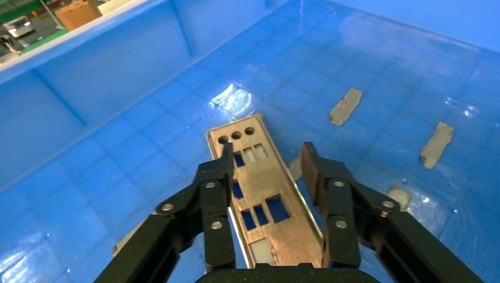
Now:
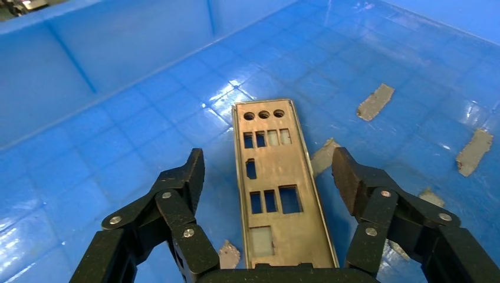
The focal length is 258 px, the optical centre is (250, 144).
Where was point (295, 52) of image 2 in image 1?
[269, 65]
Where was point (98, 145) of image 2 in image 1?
[92, 176]
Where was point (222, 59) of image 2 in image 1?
[201, 80]
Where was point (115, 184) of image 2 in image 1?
[111, 211]
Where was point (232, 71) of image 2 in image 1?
[211, 91]
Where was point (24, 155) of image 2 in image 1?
[25, 192]
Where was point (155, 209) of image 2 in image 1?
on the gripper
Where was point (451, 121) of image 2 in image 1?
[416, 118]
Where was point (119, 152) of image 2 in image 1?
[113, 180]
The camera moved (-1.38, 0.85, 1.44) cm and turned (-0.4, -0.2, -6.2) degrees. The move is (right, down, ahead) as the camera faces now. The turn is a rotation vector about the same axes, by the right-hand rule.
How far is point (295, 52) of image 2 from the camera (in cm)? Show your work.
Same point in image 1: (269, 65)
Lens distortion: small
Corrected for the turn = (269, 65) rotated by (0.4, 0.2, 6.2) degrees = (278, 66)
Disparity in x = 278 - 295 = -17 px
Pixels from centre = 278 - 250 = 28 px
Depth = (focal length * move right - pixels from centre * move ahead) / disparity = (258 * (-1.38) - 28 * 1.44) / (-17) = (-356.04 - 40.32) / (-17) = -396.36 / (-17) = 23.3 cm
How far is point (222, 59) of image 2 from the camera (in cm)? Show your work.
Same point in image 1: (201, 80)
Lens distortion: small
Corrected for the turn = (201, 80) rotated by (0.4, 0.2, 6.2) degrees = (209, 73)
Disparity in y = 73 - 59 = 14 px
Pixels from centre = 73 - 144 = -71 px
Depth = (focal length * move down - pixels from centre * move ahead) / disparity = (258 * 0.85 - (-71) * 1.44) / 14 = (219.3 - (-102.24)) / 14 = 321.54 / 14 = 23.0 cm
